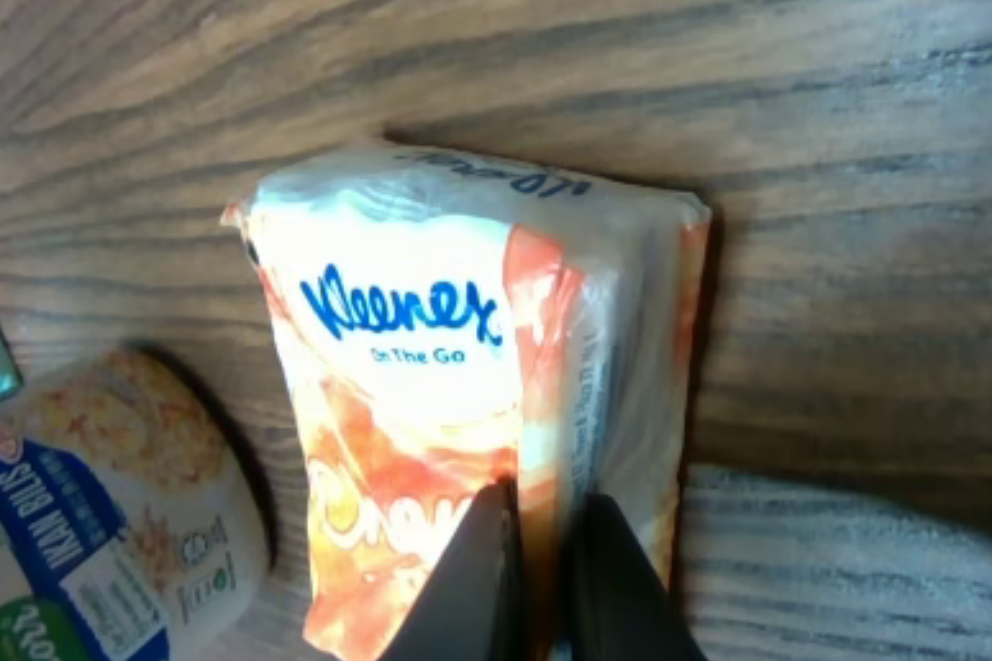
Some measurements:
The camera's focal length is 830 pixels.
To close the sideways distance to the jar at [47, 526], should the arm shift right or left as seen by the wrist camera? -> Left
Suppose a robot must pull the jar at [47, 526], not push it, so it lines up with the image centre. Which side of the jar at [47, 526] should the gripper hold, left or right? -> Right
